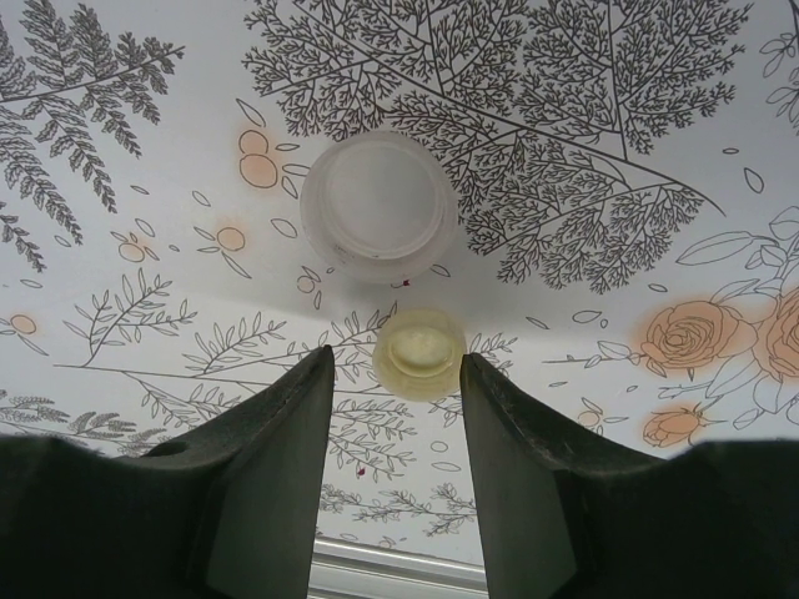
Along where the gripper points, the separation between its tips and the small pale yellow bottle cap near (x=420, y=352) is 7 millimetres.
Along where the gripper points, the separation between its tips and the wider white cap near (x=378, y=207) is 25 millimetres.
The lateral offset of the wider white cap near (x=378, y=207) from the gripper fingertips is 5 millimetres left.
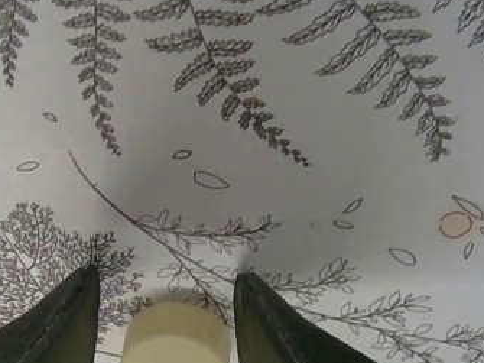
The lateral offset of the pale yellow cap from the gripper fingertips is 3 millimetres right.
